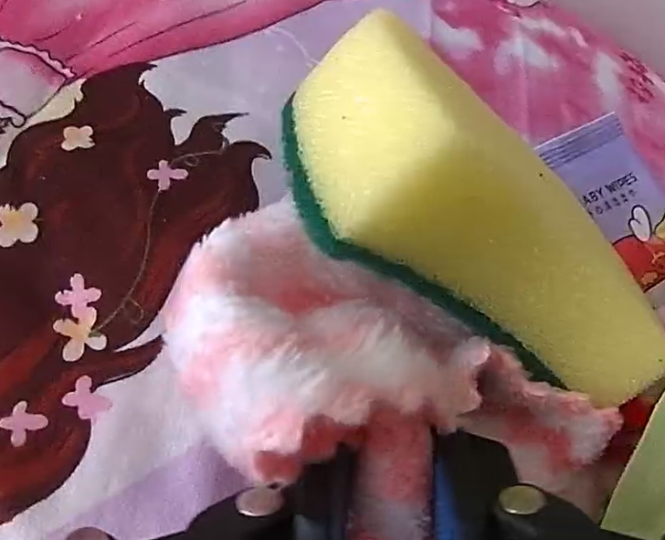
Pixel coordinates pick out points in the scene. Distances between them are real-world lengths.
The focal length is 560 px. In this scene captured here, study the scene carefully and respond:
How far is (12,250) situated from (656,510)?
6.74 inches

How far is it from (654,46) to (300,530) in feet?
1.162

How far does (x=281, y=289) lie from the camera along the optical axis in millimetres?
100

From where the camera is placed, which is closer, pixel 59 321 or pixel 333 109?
pixel 333 109

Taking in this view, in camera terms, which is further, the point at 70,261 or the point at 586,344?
the point at 70,261

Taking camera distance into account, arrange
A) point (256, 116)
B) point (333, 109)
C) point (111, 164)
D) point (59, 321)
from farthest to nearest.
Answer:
point (256, 116) > point (111, 164) > point (59, 321) > point (333, 109)

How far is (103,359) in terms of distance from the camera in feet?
0.393

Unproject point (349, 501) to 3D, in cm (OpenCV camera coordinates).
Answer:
(0.2, 3.7, 8.5)

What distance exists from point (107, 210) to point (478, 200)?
0.097 meters

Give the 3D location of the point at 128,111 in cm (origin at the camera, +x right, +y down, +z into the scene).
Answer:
(-6.1, -4.6, 15.3)

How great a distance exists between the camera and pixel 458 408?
0.099 metres

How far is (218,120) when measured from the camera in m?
0.161

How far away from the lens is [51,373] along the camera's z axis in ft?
0.376

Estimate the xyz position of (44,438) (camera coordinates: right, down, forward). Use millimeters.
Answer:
(-63, 37, 108)

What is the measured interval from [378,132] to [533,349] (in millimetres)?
52

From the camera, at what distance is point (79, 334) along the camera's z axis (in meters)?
0.121

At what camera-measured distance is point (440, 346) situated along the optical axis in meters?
0.101

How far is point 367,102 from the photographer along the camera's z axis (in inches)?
3.44

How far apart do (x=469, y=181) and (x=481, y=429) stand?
5.2 centimetres

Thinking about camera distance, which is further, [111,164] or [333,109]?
[111,164]

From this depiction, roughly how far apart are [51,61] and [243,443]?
13.4cm

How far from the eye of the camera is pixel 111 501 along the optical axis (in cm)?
10.6

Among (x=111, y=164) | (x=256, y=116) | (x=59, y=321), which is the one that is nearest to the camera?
(x=59, y=321)
